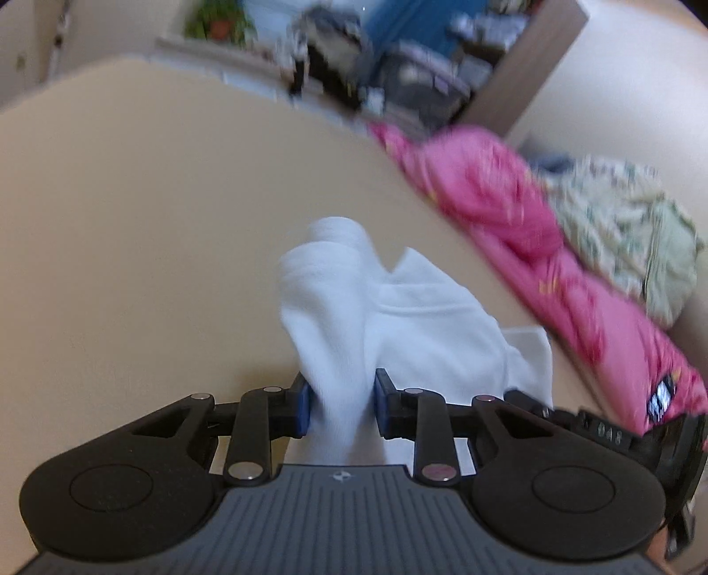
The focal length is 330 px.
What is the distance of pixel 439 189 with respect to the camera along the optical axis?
39.67 inches

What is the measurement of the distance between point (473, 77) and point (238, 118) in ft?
6.210

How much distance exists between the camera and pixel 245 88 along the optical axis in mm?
1046

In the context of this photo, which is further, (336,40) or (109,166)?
(336,40)

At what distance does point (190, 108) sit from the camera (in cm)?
68.4

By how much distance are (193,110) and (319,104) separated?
114.9 centimetres

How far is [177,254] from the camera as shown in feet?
1.186

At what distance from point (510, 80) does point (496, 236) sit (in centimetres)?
153.6

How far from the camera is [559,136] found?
1619 millimetres

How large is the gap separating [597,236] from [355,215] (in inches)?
32.49

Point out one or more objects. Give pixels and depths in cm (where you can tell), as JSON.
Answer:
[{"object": "desk", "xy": [155, 248], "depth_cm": 34.7}, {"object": "tan table", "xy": [133, 266], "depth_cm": 31.2}, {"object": "sock", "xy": [336, 305]}, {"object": "small soft white cloth", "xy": [398, 319], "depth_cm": 21.8}]

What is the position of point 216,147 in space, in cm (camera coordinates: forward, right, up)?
(59.4, -26.9, 30.5)

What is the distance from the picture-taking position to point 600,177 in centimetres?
99.4

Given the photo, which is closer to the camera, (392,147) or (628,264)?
(628,264)

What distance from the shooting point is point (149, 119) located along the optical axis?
0.549 meters

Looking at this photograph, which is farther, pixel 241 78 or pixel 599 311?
pixel 241 78

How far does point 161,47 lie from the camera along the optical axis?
1.158 m

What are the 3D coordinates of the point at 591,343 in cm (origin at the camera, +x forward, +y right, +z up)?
(70.5, 67.0, -13.3)
